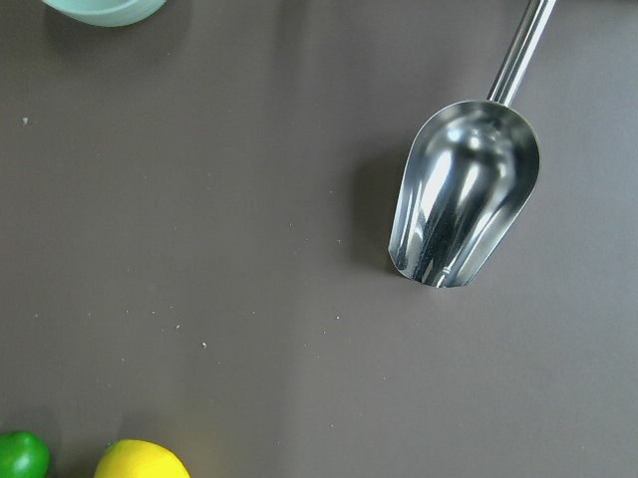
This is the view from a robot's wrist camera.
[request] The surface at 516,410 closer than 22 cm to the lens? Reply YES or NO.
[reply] NO.
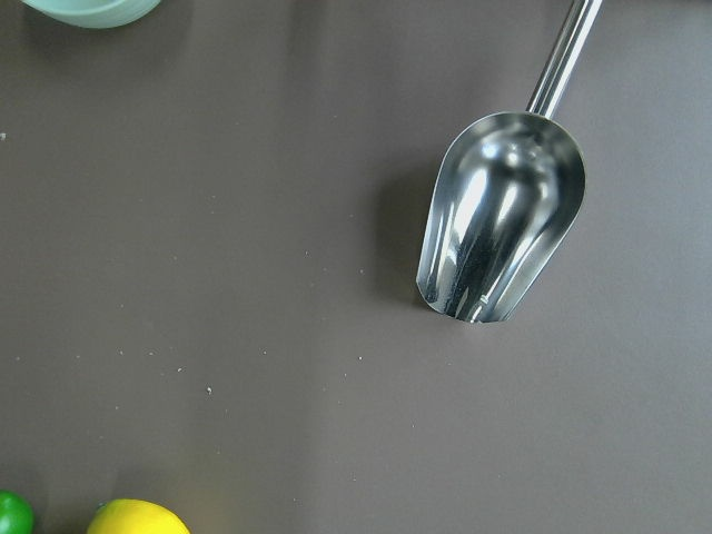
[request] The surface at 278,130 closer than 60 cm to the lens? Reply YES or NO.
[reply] YES.
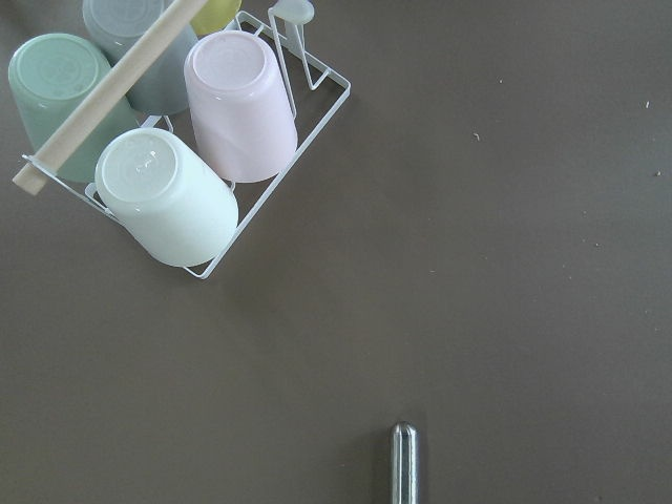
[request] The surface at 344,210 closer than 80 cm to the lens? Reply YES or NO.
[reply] YES.
